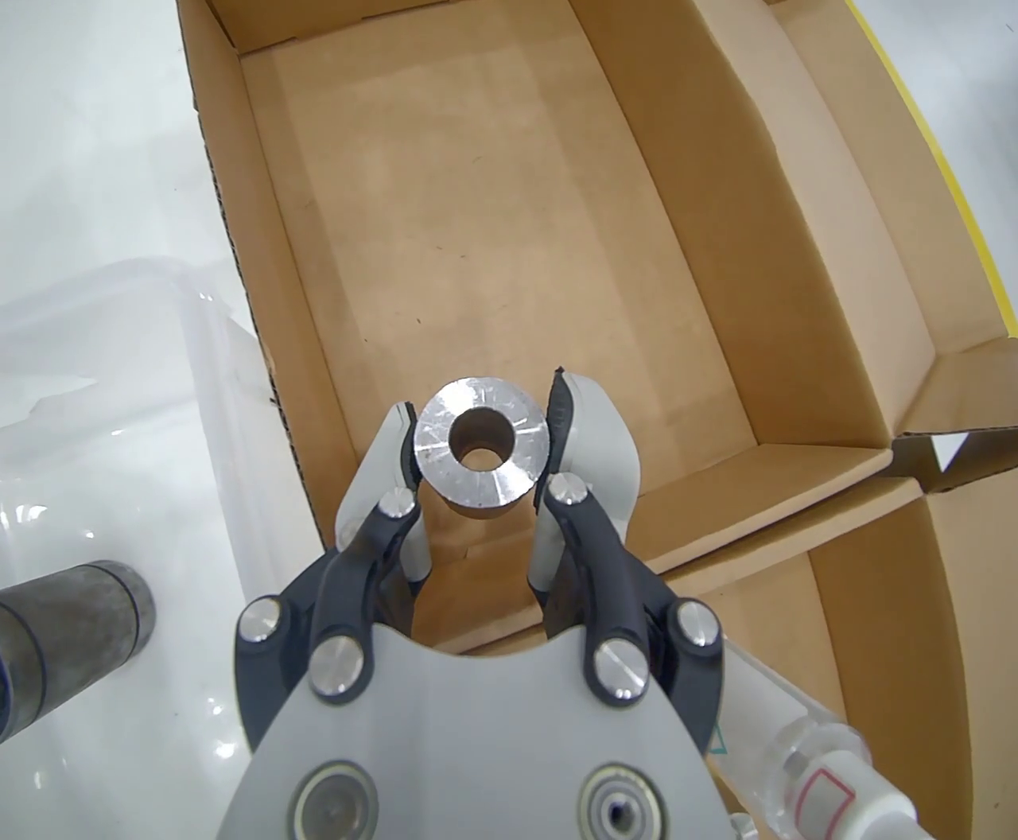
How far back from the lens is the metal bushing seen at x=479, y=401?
Its depth is about 0.113m.
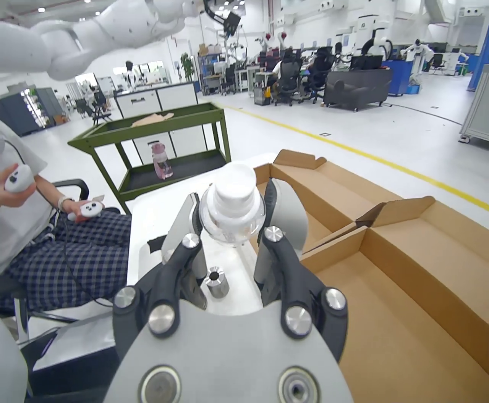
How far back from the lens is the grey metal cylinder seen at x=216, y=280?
Its depth is about 0.319m.
